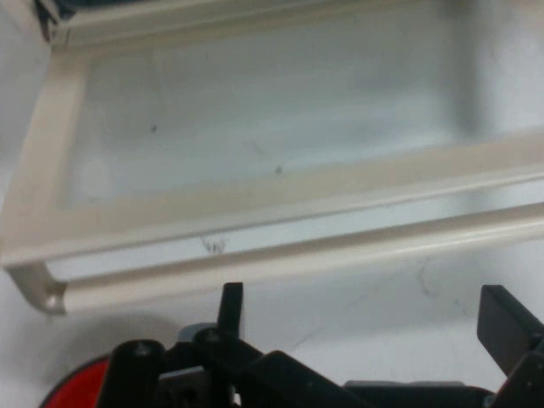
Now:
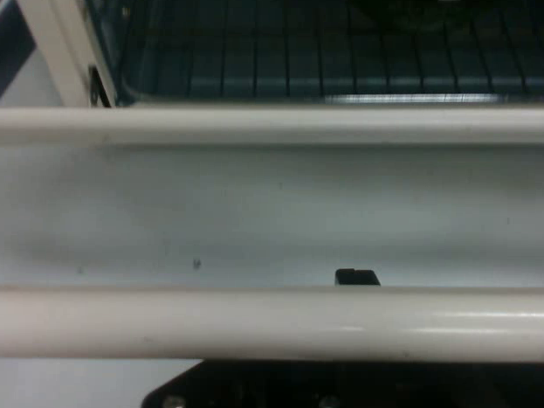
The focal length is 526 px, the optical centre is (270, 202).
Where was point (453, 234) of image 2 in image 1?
[334, 75]
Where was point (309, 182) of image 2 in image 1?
[221, 52]
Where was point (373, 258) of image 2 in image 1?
[276, 105]
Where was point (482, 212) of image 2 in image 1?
[355, 53]
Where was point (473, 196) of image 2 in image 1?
[348, 40]
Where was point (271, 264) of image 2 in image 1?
[201, 123]
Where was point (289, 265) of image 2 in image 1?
[215, 122]
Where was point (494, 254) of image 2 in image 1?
[364, 85]
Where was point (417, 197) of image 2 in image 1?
[306, 49]
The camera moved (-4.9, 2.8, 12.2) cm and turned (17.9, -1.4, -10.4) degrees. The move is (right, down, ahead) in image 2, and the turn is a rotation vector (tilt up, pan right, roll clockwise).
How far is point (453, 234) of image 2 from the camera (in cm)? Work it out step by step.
Match in image 1: (334, 75)
Lens distortion: small
With the camera's turn undone = (334, 75) rotated by (-17.9, 1.4, 10.4) degrees = (352, 255)
Parallax in x = 352 - 453 = -101 px
Pixels from centre = 352 - 270 = 82 px
Depth = (focal length · move right - pixels from centre · move ahead) / parallax = (526 · (-4.9) - 82 · 12.2) / (-101) = (-2577.4 - 1000.4) / (-101) = -3577.8 / (-101) = 35.4 cm
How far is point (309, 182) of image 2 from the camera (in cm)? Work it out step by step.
Match in image 1: (221, 52)
Lens distortion: small
With the camera's turn undone = (221, 52) rotated by (-17.9, 1.4, 10.4) degrees = (248, 215)
Parallax in x = 248 - 309 = -61 px
Pixels from centre = 248 - 270 = -22 px
Depth = (focal length · move right - pixels from centre · move ahead) / parallax = (526 · (-4.9) - (-22) · 12.2) / (-61) = (-2577.4 - (-268.4)) / (-61) = -2309 / (-61) = 37.9 cm
